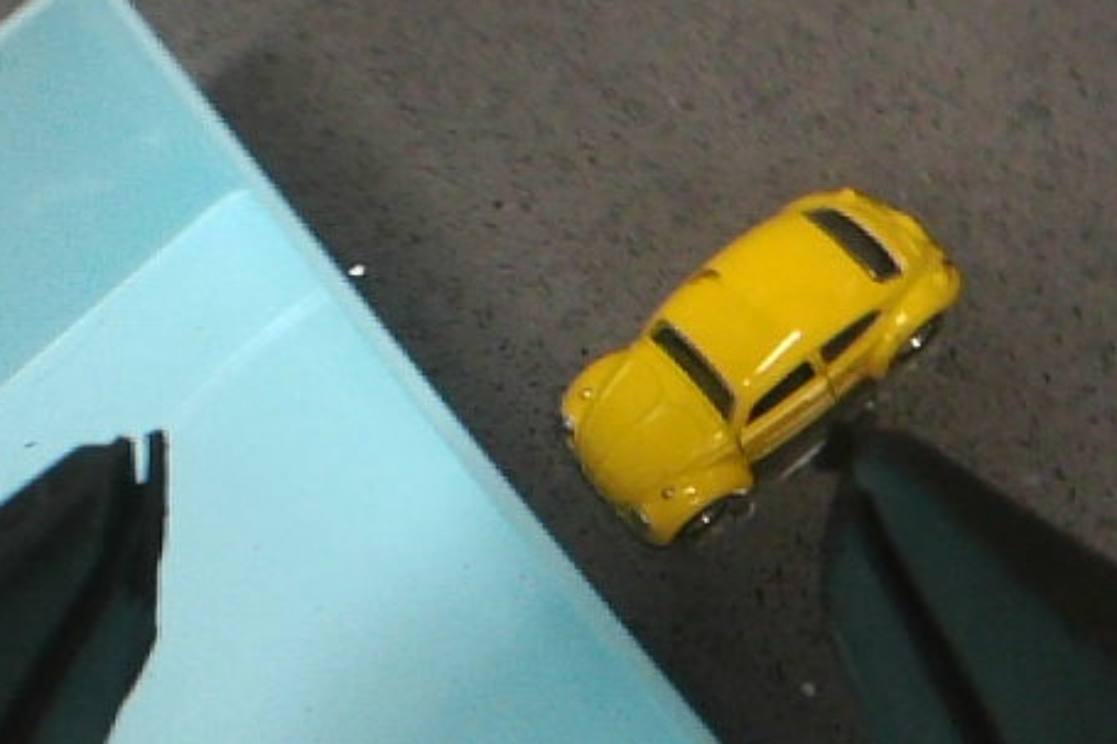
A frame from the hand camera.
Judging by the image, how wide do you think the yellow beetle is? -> 5.0 centimetres
